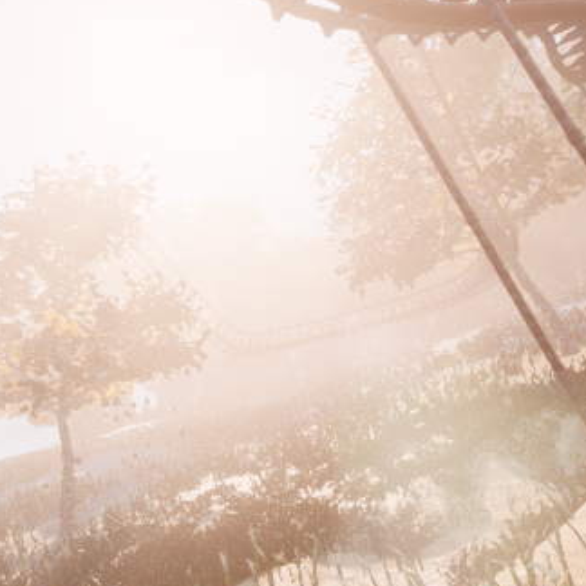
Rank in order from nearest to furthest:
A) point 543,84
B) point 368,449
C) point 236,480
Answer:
point 543,84 < point 368,449 < point 236,480

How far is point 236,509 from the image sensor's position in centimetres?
2035

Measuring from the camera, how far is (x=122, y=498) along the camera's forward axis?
3130 cm

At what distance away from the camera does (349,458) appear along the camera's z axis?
2289cm

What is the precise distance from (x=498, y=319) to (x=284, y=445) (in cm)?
3575

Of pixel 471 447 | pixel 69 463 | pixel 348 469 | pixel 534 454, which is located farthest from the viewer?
pixel 69 463

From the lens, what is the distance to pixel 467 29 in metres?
10.3

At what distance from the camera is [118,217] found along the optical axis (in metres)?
26.9

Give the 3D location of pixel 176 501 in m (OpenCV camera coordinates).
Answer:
(-5.26, 9.68, 27.22)

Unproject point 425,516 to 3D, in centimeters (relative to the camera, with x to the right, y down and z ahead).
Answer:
(331, 550, 1397)

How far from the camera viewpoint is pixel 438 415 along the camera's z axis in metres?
23.4

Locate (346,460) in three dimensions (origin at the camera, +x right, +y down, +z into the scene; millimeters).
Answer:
(2176, 6581, 22541)

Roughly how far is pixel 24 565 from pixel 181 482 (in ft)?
27.5

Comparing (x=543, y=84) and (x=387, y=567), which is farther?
(x=387, y=567)

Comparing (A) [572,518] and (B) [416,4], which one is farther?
(A) [572,518]

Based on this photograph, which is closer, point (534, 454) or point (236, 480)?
point (534, 454)

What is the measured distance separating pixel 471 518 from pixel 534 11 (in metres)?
11.1

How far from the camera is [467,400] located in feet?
78.9

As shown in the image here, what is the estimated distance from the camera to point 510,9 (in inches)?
376

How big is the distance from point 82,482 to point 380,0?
35.2 meters

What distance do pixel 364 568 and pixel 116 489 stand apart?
79.9ft

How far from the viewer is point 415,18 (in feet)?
28.7

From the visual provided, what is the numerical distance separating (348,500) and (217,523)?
4815 mm
